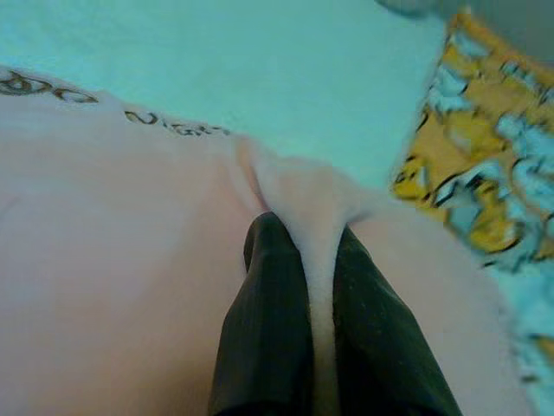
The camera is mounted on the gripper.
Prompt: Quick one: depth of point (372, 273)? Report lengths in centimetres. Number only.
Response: 6.6

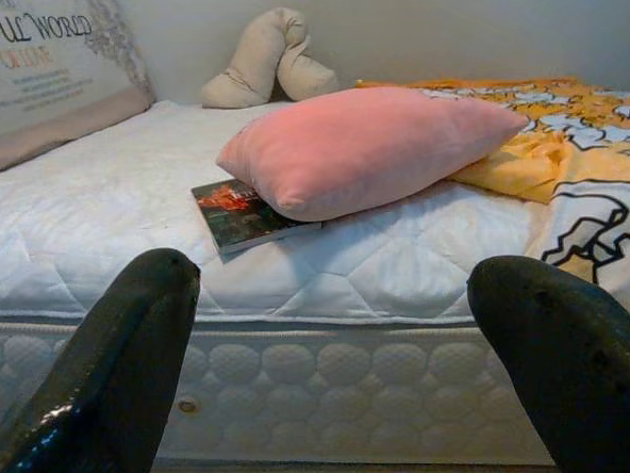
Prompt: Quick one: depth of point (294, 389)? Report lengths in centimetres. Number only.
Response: 55.3

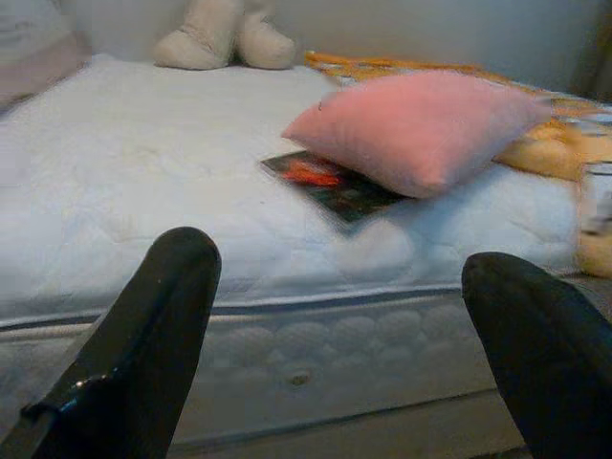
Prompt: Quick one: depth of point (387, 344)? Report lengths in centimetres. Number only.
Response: 53.2

